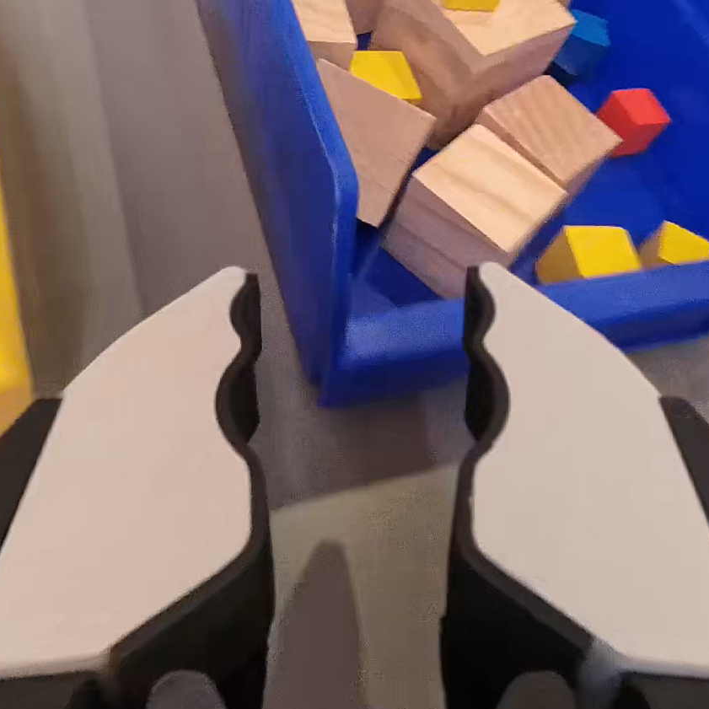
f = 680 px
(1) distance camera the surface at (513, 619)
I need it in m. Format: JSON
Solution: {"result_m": 0.069}
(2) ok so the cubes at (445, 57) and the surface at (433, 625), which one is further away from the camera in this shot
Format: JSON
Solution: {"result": "cubes at (445, 57)"}
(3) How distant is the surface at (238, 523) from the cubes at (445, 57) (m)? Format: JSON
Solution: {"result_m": 0.212}
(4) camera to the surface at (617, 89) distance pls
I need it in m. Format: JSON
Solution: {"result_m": 0.283}
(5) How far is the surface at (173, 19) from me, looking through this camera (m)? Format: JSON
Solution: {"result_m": 0.275}
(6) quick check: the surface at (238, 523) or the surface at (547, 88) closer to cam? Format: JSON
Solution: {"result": "surface at (238, 523)"}
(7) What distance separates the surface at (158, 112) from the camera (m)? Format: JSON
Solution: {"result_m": 0.252}
